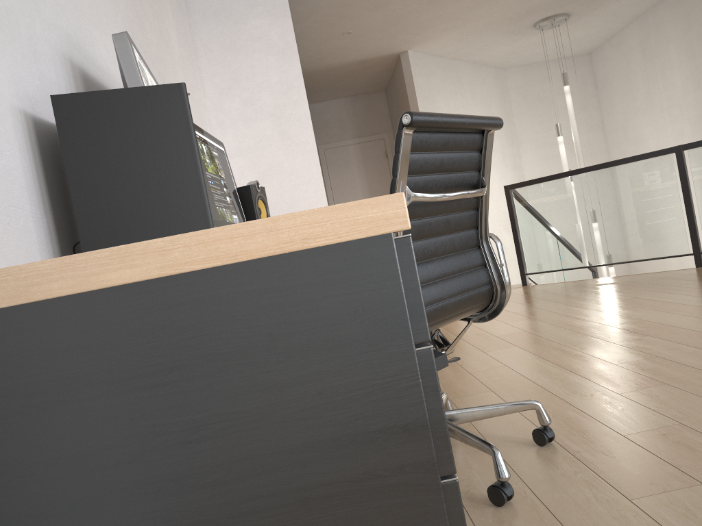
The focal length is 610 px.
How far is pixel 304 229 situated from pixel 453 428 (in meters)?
1.18

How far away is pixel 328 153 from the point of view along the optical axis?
27.0 ft

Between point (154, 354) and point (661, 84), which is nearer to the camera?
point (154, 354)

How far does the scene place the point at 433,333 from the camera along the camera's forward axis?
78.2 inches

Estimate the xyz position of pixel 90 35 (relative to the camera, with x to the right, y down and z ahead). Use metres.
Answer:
(-0.70, -0.61, 1.64)

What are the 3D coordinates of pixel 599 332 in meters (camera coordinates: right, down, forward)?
(1.33, 0.37, 3.24)

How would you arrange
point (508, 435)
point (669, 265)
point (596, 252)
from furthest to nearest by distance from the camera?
1. point (669, 265)
2. point (596, 252)
3. point (508, 435)

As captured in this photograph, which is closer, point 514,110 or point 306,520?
point 306,520

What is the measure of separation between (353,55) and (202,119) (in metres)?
3.50

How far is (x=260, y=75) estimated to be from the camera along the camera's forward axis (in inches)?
143

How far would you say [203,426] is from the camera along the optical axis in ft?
2.16

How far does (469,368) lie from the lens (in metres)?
3.00

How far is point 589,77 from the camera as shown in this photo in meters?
8.40

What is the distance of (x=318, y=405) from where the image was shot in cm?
66

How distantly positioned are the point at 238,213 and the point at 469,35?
15.8ft

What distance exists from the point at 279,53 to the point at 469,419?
263 centimetres

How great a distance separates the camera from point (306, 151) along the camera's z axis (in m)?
3.65

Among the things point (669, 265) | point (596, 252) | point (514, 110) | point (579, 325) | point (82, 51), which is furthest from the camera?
point (514, 110)

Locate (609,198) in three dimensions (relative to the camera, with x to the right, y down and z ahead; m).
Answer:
(2.26, -0.56, 5.33)

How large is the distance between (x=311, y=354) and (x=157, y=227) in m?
0.61

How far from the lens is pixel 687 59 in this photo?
6.40 m

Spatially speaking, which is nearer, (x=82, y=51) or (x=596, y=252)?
(x=82, y=51)

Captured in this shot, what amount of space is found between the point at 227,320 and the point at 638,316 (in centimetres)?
332
